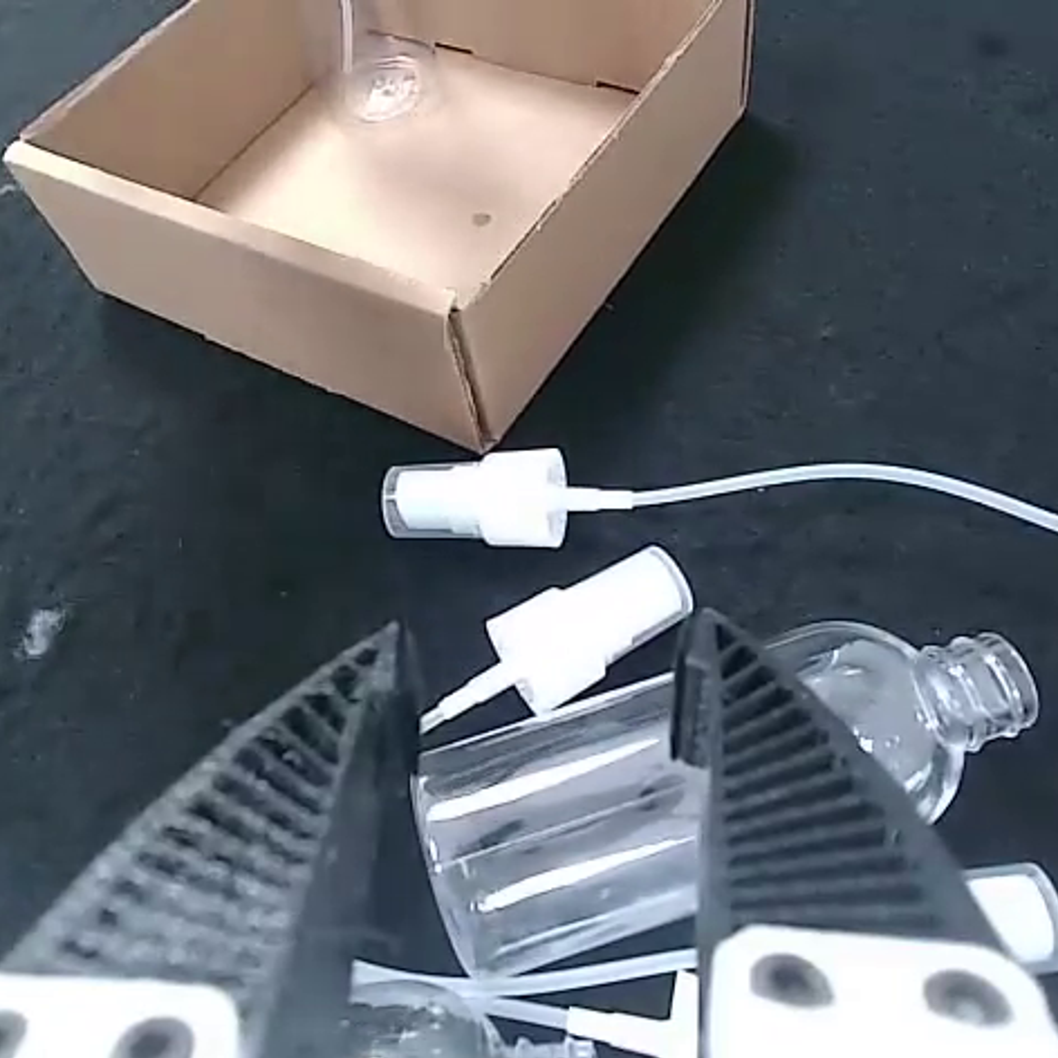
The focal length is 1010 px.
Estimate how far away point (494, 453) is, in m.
0.25
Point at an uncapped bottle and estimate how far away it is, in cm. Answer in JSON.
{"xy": [920, 695], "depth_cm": 18.7}
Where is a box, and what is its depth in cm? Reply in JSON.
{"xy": [236, 258], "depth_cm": 25.0}
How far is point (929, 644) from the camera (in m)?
0.21
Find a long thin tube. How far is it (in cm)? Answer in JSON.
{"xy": [848, 474], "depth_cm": 24.0}
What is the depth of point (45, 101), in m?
0.40
